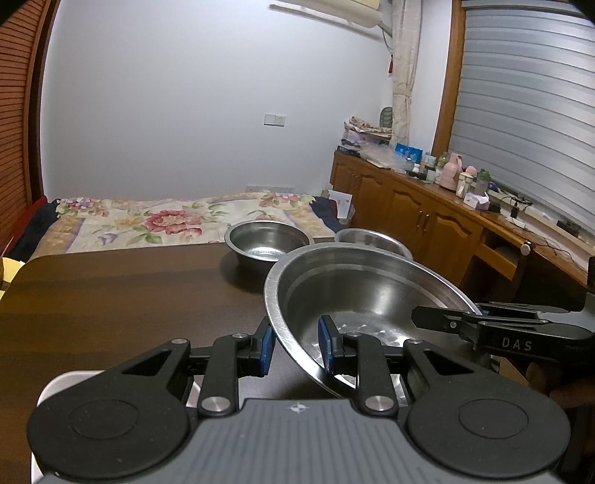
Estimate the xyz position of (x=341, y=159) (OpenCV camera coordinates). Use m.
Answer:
(0.355, -0.866, 2.288)

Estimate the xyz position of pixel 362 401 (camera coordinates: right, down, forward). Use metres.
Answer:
(0.015, 0.035, 0.061)

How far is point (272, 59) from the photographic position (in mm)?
1754

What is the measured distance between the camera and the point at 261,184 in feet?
7.50

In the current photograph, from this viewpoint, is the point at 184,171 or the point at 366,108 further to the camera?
the point at 366,108

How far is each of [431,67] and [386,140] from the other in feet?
2.57

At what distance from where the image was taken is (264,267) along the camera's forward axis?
37.4cm

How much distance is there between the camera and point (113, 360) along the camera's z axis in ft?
0.71

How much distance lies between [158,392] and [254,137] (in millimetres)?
2263

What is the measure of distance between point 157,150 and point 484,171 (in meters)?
2.29

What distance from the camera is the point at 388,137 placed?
2.08 meters

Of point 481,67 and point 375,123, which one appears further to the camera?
point 375,123

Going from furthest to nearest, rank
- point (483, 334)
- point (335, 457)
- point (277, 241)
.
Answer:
point (277, 241) > point (483, 334) > point (335, 457)

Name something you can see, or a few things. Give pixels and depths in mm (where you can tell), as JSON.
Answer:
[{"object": "shallower bowl", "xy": [374, 242]}, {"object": "dark table", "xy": [112, 298], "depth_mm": 294}, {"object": "deeper bowl", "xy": [268, 244], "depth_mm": 452}]

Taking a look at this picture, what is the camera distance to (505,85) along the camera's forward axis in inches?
46.17

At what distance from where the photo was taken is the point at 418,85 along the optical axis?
1817 millimetres

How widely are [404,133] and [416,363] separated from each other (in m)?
2.35

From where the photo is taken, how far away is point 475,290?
1.28 m
